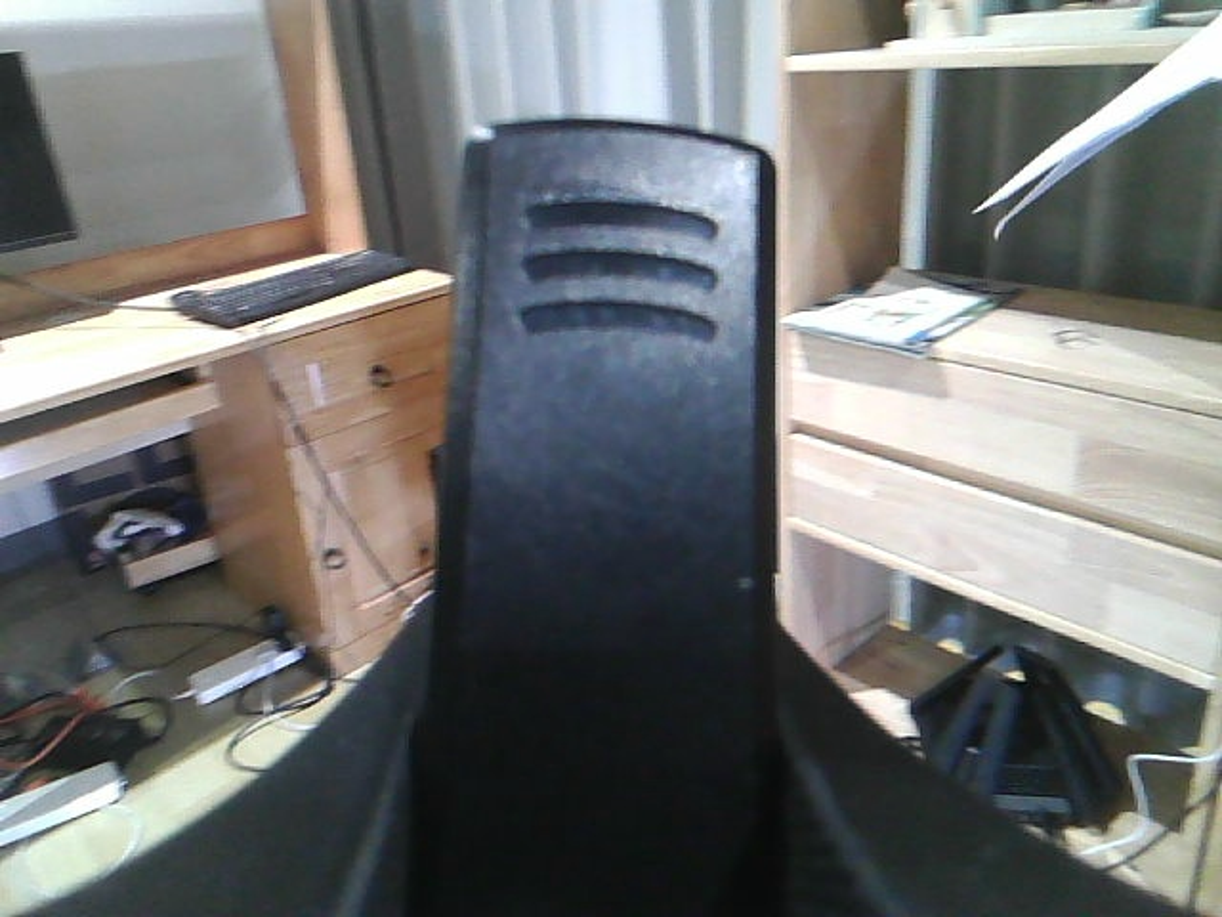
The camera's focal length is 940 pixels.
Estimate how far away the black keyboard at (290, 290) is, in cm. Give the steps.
Physical span ≈ 44.2 cm
Edge pixels: (184, 315), (413, 262)
Apparent span = sqrt((413 - 184)^2 + (315 - 262)^2) = 235 px
Depth = focal length * physical span / apparent span = 940 * 44.2 / 235 = 176.8 cm
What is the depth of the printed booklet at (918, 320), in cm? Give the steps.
Physical span ≈ 23.0 cm
Edge pixels: (812, 335), (990, 311)
Apparent span = sqrt((990 - 812)^2 + (335 - 311)^2) = 180 px
Depth = focal length * physical span / apparent span = 940 * 23.0 / 180 = 120.1 cm
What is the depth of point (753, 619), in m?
0.087
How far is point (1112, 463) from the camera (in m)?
1.042
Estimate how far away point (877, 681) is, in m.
1.608
